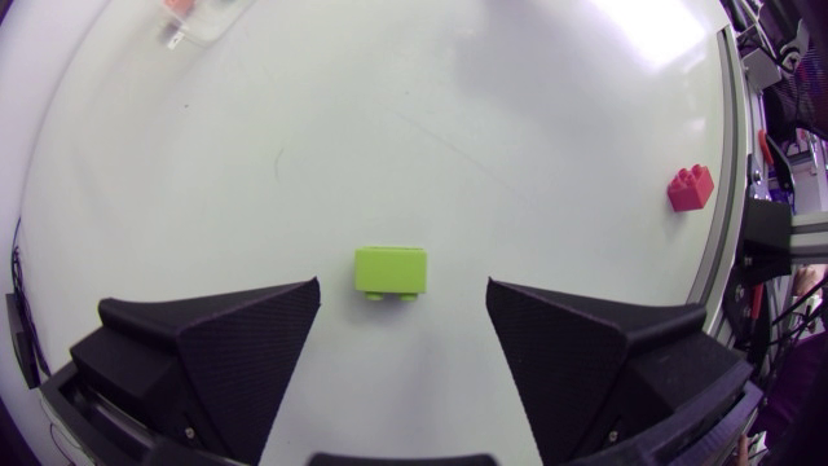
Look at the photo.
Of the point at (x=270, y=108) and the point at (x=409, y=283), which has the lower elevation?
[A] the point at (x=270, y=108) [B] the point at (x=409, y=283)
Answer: [A]
